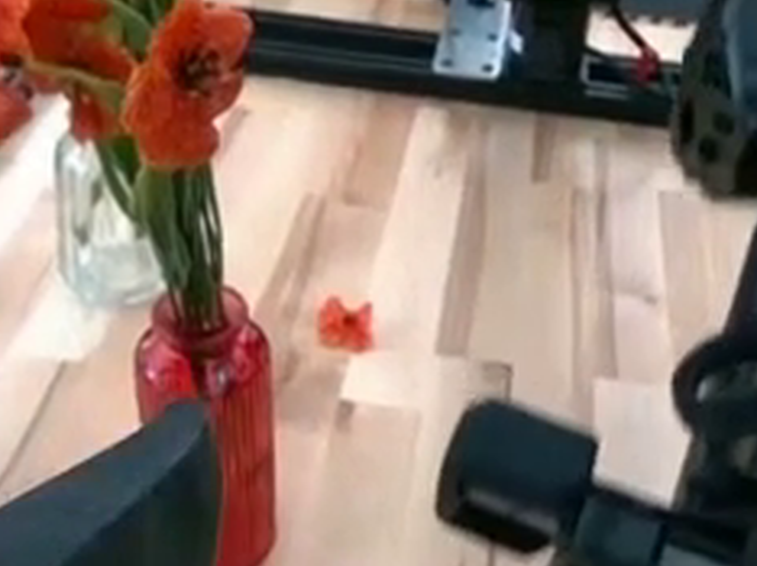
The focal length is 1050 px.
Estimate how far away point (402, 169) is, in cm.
71.3
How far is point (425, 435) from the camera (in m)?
0.52
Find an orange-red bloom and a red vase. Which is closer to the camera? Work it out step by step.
Orange-red bloom: at (189, 76), depth ~ 20.6 cm
Red vase: at (198, 367), depth ~ 38.8 cm
Compare the depths: 20.6 < 38.8
Answer: orange-red bloom
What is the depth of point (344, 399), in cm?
54.0
